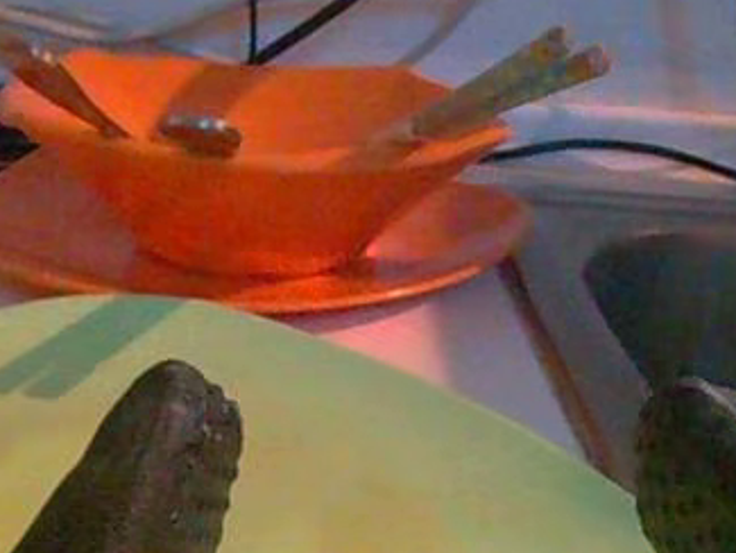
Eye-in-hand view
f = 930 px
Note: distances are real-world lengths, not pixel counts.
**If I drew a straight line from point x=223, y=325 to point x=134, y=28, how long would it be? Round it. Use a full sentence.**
The distance of point x=223, y=325 from point x=134, y=28 is about 31 cm.

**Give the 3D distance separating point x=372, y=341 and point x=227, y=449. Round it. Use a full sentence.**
From point x=372, y=341 to point x=227, y=449 it is 21 cm.

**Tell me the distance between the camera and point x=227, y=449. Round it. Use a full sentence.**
From the lens, point x=227, y=449 is about 10 cm away.

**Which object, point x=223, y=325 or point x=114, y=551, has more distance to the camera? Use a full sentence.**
Ranking point x=223, y=325 and point x=114, y=551 by depth, the farther comes out as point x=223, y=325.

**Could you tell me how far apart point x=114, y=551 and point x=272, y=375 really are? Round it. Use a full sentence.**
In the real scene, point x=114, y=551 and point x=272, y=375 are separated by 18 cm, point to point.

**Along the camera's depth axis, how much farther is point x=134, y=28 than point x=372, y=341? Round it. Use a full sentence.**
Relative to point x=372, y=341, point x=134, y=28 is further back by 21 cm.

